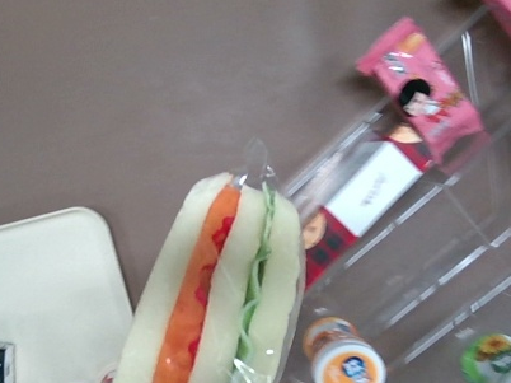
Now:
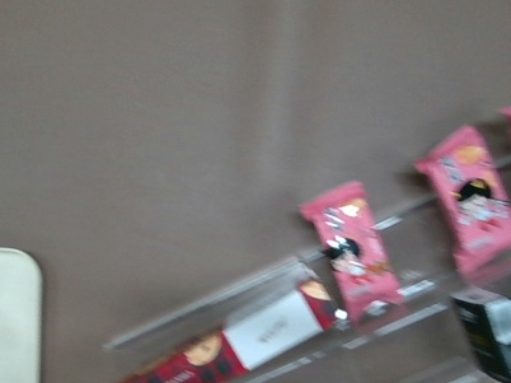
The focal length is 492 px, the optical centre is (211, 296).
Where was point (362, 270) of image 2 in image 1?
[437, 106]
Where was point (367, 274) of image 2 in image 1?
[444, 109]
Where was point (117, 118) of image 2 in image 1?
[134, 40]
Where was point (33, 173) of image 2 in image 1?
[66, 126]
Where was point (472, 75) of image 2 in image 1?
out of view
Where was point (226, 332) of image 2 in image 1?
[329, 206]
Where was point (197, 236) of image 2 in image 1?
[251, 134]
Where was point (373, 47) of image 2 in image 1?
out of view
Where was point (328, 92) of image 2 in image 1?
out of view
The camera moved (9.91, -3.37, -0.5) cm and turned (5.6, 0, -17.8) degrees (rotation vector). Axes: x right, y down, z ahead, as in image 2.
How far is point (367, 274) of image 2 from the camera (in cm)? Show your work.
Same point in image 1: (444, 109)
Lens distortion: small
With the camera's turn undone = (444, 109) rotated by (-5.6, 0, 17.8) degrees = (476, 239)
Parallax in x = 476 − 367 = 109 px
Pixels from centre = 476 − 211 = 265 px
Depth = (focal length × move right − pixels from centre × move ahead) ÷ parallax = (492 × 9.91 − 265 × (-0.5)) ÷ 109 = (4875.72 − (-132.5)) ÷ 109 = 5008.22 ÷ 109 = 45.9 cm
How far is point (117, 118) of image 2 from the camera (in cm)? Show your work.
Same point in image 1: (134, 40)
Lens distortion: small
With the camera's turn undone = (134, 40) rotated by (-5.6, 0, 17.8) degrees = (209, 87)
Parallax in x = 209 − 117 = 92 px
Pixels from centre = 209 − 211 = -2 px
Depth = (focal length × move right − pixels from centre × move ahead) ÷ parallax = (492 × 9.91 − (-2) × (-0.5)) ÷ 92 = (4875.72 − 1) ÷ 92 = 4874.72 ÷ 92 = 53.0 cm
